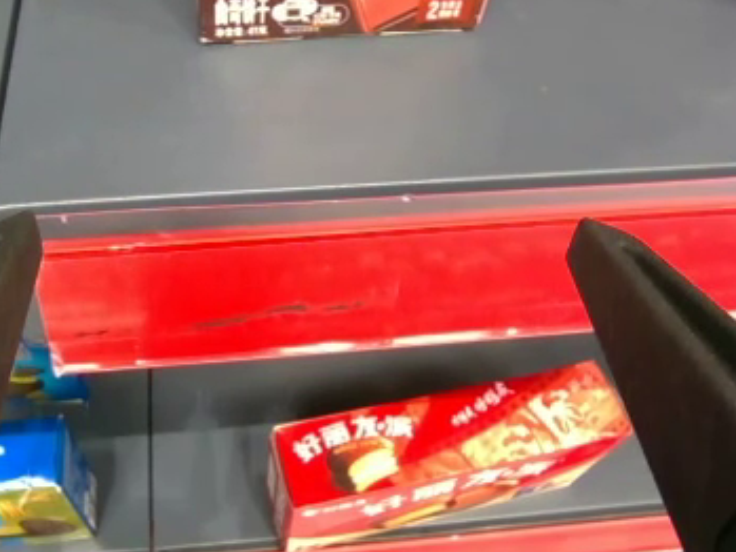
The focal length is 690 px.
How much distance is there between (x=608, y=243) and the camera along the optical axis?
0.120m

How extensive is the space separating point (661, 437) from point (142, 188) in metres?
0.130

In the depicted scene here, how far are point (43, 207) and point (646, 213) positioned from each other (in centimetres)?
16.0

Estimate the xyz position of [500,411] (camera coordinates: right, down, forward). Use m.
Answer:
(0.087, 0.091, 0.483)

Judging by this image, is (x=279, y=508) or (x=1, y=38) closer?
(x=1, y=38)

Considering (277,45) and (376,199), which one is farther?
(277,45)

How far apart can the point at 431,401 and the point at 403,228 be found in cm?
31.7

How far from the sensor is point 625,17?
0.775 feet

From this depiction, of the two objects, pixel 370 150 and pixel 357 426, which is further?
pixel 357 426

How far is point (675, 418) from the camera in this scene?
101 millimetres

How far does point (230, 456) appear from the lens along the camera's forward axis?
0.539 m

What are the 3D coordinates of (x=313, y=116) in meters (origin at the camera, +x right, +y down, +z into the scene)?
(-0.016, -0.045, 0.195)

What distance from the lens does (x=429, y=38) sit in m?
0.219

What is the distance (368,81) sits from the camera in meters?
0.205

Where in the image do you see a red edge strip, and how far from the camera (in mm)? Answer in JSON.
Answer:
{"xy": [433, 281], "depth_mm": 191}

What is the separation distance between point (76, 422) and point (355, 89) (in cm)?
43.6

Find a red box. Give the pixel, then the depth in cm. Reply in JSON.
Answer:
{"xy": [454, 449], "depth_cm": 46.6}

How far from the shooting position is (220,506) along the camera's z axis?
519 millimetres

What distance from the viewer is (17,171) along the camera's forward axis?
0.171m
